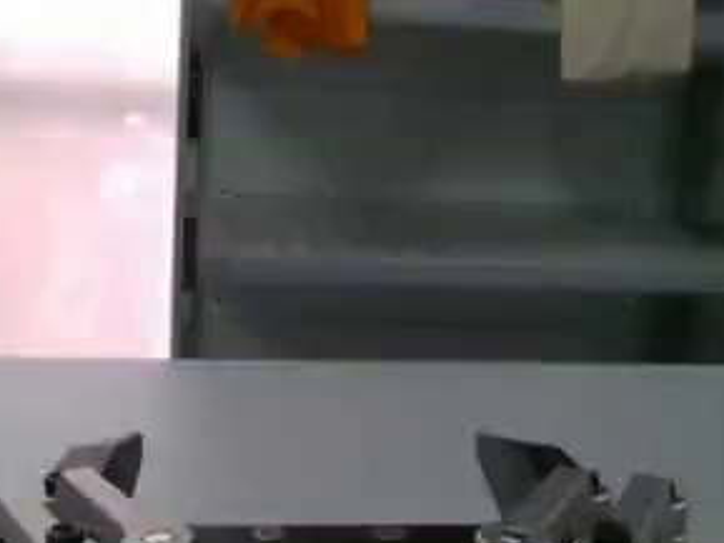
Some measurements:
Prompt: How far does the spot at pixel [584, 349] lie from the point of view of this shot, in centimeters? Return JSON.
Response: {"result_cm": 167.1}

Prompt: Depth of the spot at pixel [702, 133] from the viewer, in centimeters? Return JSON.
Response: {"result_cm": 159.0}

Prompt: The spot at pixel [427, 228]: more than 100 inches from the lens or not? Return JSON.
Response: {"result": false}

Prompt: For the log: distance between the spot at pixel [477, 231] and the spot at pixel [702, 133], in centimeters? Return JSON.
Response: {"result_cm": 51.8}

